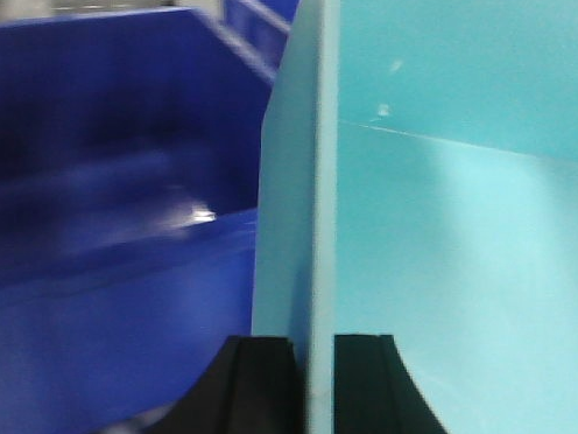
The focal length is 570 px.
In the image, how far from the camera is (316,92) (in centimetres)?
14.7

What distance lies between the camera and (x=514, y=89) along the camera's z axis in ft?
0.802

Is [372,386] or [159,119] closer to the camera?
[372,386]

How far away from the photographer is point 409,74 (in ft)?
0.792

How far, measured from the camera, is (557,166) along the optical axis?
0.876 ft

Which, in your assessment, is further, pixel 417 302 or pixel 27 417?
pixel 27 417

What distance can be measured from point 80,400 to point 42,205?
0.292 m

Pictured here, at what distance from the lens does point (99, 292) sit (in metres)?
0.356

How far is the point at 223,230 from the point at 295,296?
23.4 cm

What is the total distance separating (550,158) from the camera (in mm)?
267

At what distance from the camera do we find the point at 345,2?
0.740 ft

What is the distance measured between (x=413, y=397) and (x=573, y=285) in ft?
0.579

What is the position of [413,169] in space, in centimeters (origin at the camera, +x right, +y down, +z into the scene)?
(5.3, -2.0, 24.6)

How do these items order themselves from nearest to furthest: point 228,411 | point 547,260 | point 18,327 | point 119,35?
1. point 228,411
2. point 547,260
3. point 18,327
4. point 119,35

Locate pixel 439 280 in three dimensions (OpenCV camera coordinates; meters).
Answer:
(0.059, 0.025, 0.224)

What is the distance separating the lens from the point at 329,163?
131 mm

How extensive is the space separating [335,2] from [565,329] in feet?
0.515

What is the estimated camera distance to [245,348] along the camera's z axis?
105 millimetres

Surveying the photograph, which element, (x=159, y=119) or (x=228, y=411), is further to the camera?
(x=159, y=119)

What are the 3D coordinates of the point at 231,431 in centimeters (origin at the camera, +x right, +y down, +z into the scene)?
(-0.8, 3.1, 8.6)

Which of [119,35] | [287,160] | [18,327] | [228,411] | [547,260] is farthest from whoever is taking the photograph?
[119,35]

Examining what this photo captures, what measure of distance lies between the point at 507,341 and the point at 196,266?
211 mm

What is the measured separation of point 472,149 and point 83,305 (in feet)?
0.805
